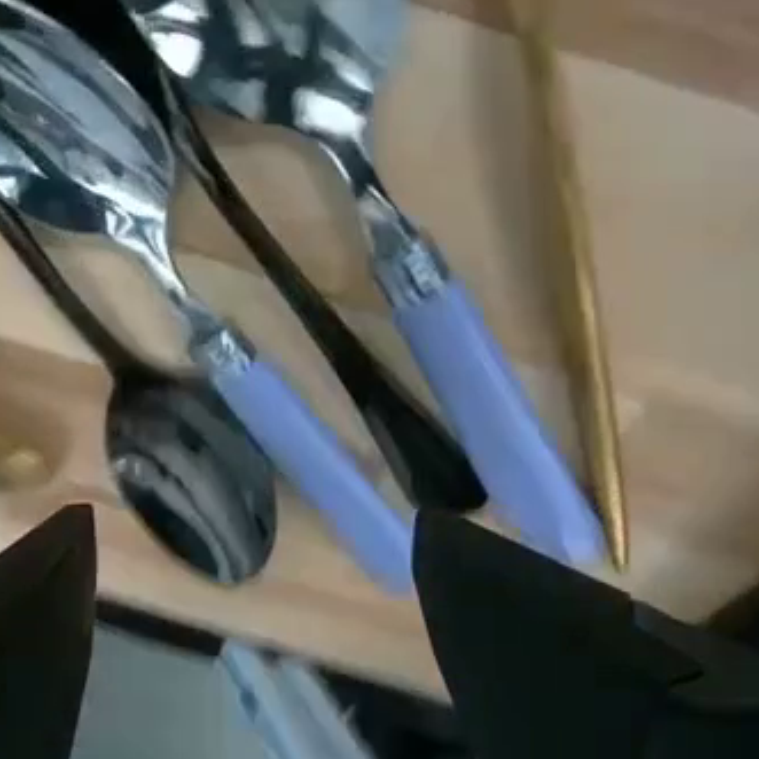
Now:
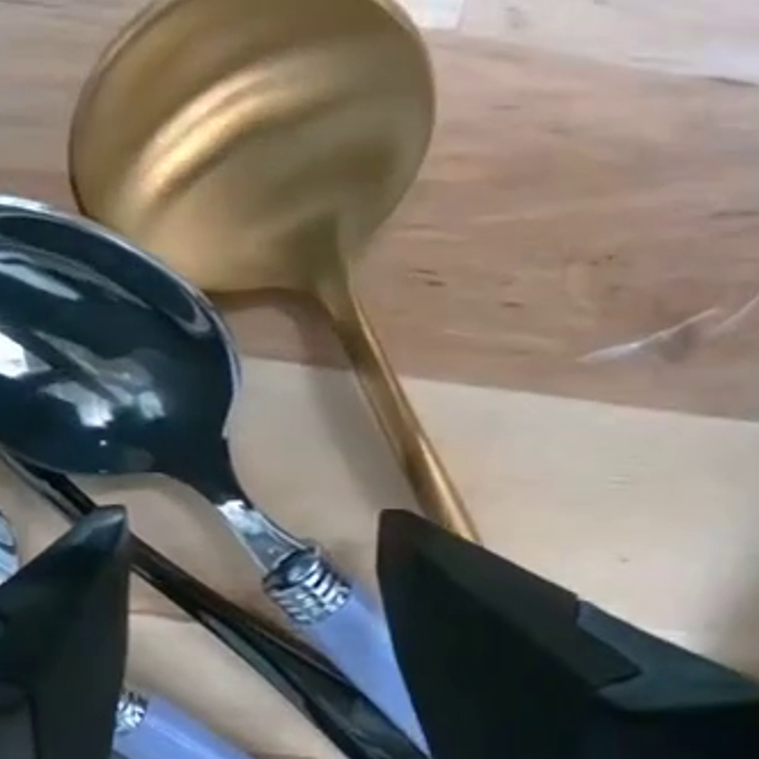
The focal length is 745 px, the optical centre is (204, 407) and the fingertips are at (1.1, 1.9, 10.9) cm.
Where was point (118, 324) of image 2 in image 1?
out of view
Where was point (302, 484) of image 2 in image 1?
[434, 164]
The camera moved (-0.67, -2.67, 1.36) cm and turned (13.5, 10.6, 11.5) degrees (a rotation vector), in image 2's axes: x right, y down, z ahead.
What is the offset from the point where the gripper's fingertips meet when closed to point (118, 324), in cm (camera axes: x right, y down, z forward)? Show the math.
Same point in image 1: out of view, so can't triangulate
Depth ≈ 9.0 cm
Right of the camera = (x - centre x) * depth / focal length = (118 - 204) * 9.0 / 745 = -1.0 cm
Down from the camera = (y - centre y) * depth / focal length = (324 - 407) * 9.0 / 745 = -1.0 cm
Offset = (right, down, depth) - fingertips = (-1.0, -1.0, 9.0) - (1.1, 1.9, 10.9) = (-2.1, -2.9, -1.9) cm
Would closing now pinch that exact spot? no
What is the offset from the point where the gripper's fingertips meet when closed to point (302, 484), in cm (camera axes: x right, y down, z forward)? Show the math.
Same point in image 1: (434, 164)
Lens distortion: small
Corrected for the turn = (434, 164) rotated by (-13.5, -10.6, -11.5) degrees = (251, 328)
Disparity in y = 328 - 484 = -156 px
Pixels from centre = 328 - 407 = -79 px
Depth = (focal length * move down - pixels from centre * move ahead) / disparity = (745 * (-2.67) - (-79) * 1.36) / (-156) = (-1989.15 - (-107.44)) / (-156) = -1881.71 / (-156) = 12.1 cm
Right of the camera = (x - centre x) * depth / focal length = (302 - 204) * 12.1 / 745 = 1.6 cm
Down from the camera = (y - centre y) * depth / focal length = (484 - 407) * 12.1 / 745 = 1.3 cm
Offset = (right, down, depth) - fingertips = (1.6, 1.3, 12.1) - (1.1, 1.9, 10.9) = (0.5, -0.6, 1.2) cm
Would closing now pinch that exact spot? maybe
